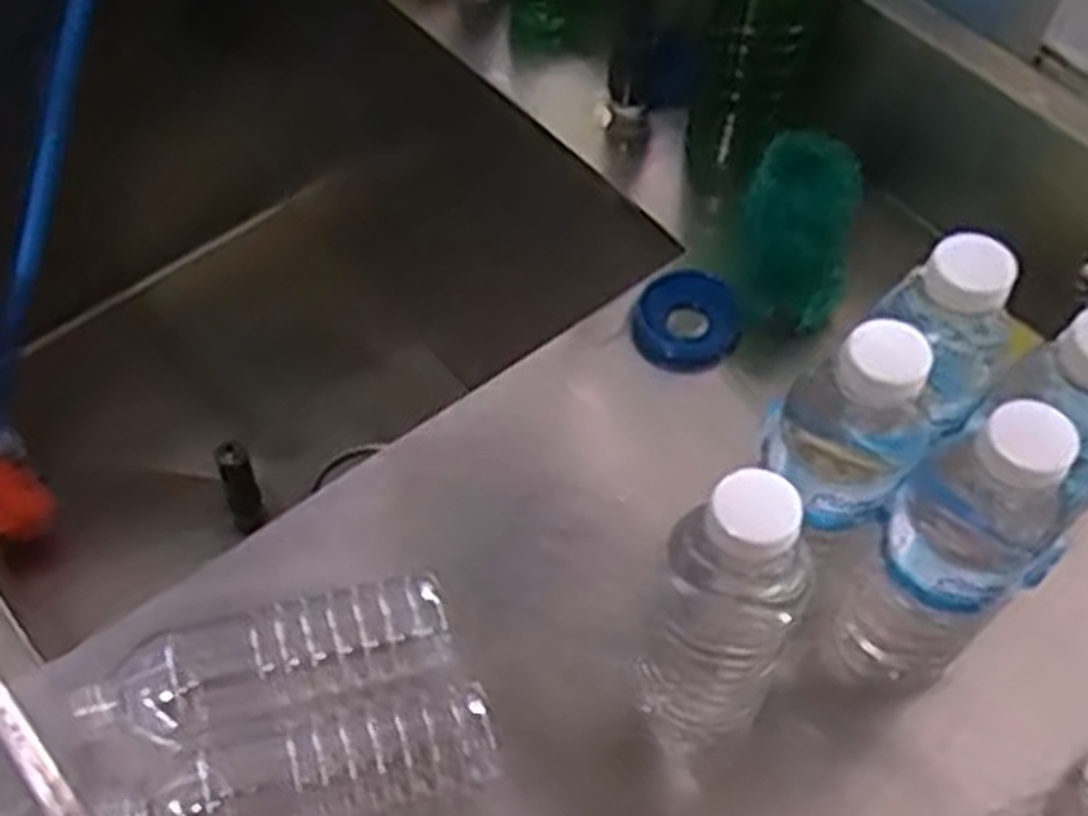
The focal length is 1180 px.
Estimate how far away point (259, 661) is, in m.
0.527
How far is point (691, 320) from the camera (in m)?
0.650
